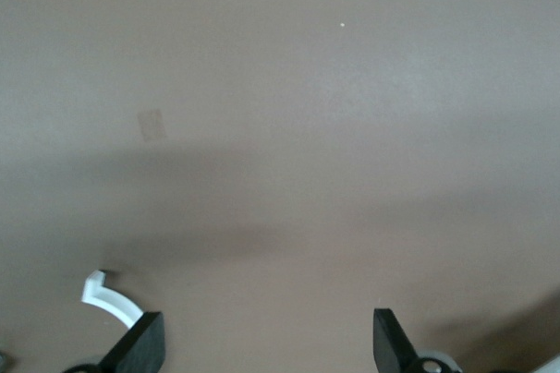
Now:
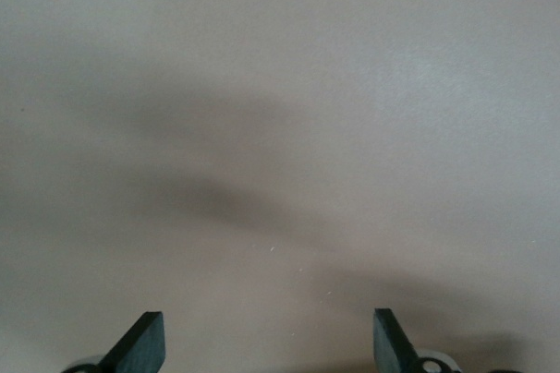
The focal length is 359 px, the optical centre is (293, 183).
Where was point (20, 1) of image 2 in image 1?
[164, 219]
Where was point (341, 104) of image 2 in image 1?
[383, 191]
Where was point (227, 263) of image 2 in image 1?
[351, 322]
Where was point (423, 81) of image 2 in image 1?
[428, 155]
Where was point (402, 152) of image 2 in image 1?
[434, 203]
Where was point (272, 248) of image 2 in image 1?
[376, 300]
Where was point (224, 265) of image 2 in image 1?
[349, 325]
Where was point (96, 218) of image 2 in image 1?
[254, 331]
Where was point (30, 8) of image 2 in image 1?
[172, 220]
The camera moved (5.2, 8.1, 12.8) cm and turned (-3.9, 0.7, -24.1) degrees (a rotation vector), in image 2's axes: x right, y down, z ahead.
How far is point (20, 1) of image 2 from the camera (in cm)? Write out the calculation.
Match in image 1: (164, 219)
Lens distortion: small
Without the rotation = (164, 219) rotated by (3.9, -0.7, 24.1) degrees = (161, 138)
Disparity in x = 161 - 20 = 141 px
Pixels from centre = 161 - 293 = -132 px
Depth = (focal length * move right - pixels from centre * move ahead) / disparity = (359 * 5.2 - (-132) * 12.8) / 141 = (1866.8 - (-1689.6)) / 141 = 3556.4 / 141 = 25.2 cm
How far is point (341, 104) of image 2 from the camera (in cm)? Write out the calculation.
Match in image 1: (383, 191)
Lens distortion: small
Without the rotation = (383, 191) rotated by (3.9, -0.7, 24.1) degrees = (372, 202)
Disparity in y = 202 - 104 = 98 px
Pixels from centre = 202 - 183 = 19 px
Depth = (focal length * move down - pixels from centre * move ahead) / disparity = (359 * 8.1 - 19 * 12.8) / 98 = (2907.9 - 243.2) / 98 = 2664.7 / 98 = 27.2 cm
